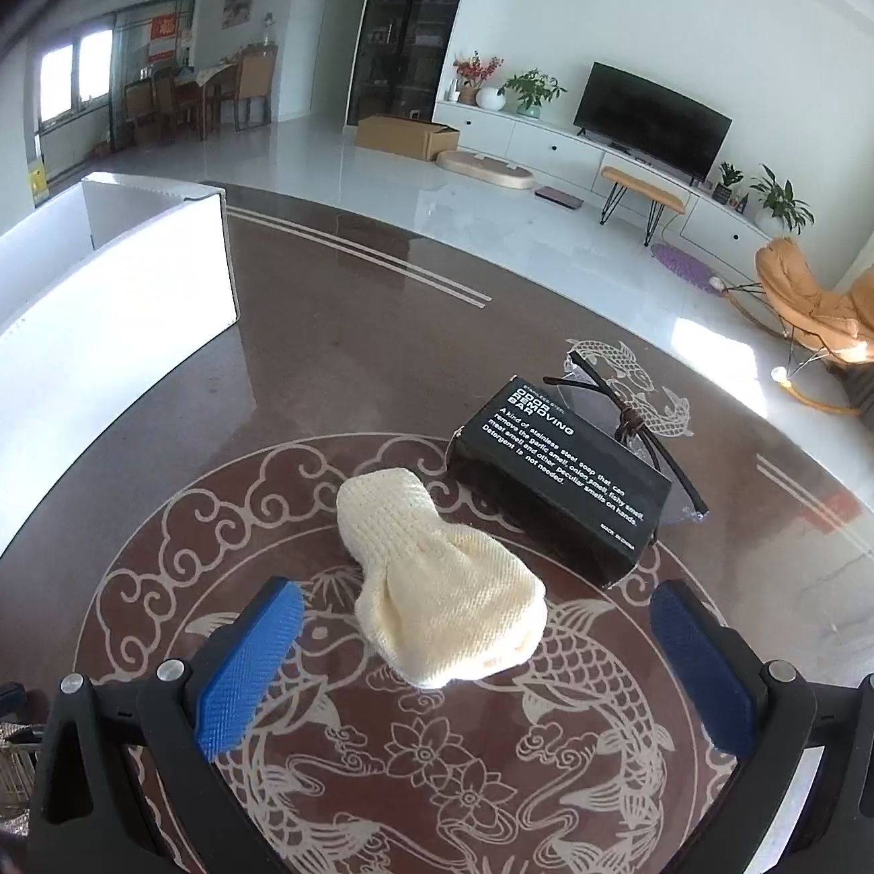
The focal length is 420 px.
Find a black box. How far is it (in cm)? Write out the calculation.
Position in the image: (562, 477)
Opposite edges: (474, 416), (648, 544)
Size in pixels = sqrt((648 - 474)**2 + (544 - 416)**2) = 216 px
True size ~ 10.0 cm
Depth = focal length * true size / size in pixels = 420 * 10.0 / 216 = 19.4 cm
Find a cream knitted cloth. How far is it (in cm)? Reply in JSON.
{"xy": [446, 602], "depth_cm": 13.3}
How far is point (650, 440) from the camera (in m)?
0.214
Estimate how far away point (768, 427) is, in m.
0.312
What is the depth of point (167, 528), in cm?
15.6
